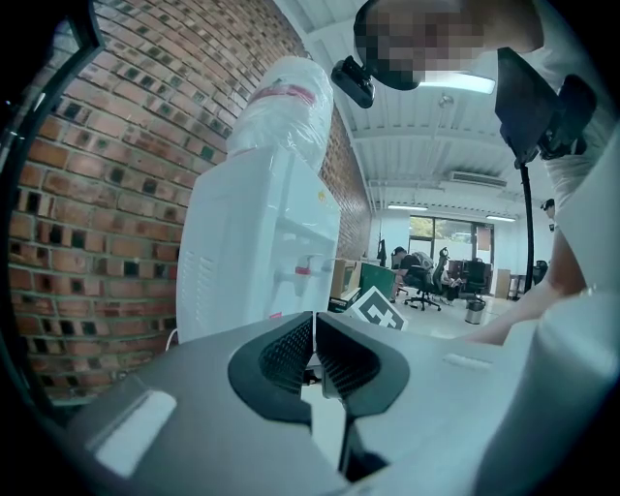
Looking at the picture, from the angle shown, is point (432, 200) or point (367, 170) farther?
point (432, 200)

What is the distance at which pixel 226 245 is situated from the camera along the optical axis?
179mm

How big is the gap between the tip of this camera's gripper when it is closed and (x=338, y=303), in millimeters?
738

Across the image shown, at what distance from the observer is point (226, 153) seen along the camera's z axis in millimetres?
449

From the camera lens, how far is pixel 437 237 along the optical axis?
149.19 inches

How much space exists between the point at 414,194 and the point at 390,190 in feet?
2.266

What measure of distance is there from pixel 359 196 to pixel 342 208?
3.917 feet

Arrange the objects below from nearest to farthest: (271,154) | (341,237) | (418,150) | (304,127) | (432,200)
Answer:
(271,154) → (304,127) → (341,237) → (418,150) → (432,200)

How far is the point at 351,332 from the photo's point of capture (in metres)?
0.073

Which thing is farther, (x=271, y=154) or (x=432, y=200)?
(x=432, y=200)

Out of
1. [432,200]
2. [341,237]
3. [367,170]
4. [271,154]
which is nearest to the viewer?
[271,154]

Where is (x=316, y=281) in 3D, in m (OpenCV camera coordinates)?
(0.010, 0.080, 0.309)

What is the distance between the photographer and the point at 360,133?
2.029 m

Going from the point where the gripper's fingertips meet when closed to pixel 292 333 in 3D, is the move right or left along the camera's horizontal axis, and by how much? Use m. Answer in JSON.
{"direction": "left", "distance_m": 0.020}

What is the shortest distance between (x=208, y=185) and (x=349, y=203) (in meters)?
1.986

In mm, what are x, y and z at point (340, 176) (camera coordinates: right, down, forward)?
(337, -792, 1595)

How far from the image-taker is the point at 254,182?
0.169 metres

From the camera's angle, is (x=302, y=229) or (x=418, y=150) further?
(x=418, y=150)

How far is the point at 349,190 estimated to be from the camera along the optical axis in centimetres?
196.3

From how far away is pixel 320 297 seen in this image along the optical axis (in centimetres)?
34.6

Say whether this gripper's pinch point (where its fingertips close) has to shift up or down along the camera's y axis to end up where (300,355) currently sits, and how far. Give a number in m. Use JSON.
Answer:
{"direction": "down", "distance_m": 0.023}

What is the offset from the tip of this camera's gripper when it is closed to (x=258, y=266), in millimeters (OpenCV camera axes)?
(-68, -28, 47)

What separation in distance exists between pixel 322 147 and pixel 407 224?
4612 millimetres

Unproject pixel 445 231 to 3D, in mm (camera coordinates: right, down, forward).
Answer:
(4231, -430, 3669)

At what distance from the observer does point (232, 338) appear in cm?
6.4

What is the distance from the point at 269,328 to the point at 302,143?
0.328m

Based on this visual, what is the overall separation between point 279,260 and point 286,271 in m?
0.026
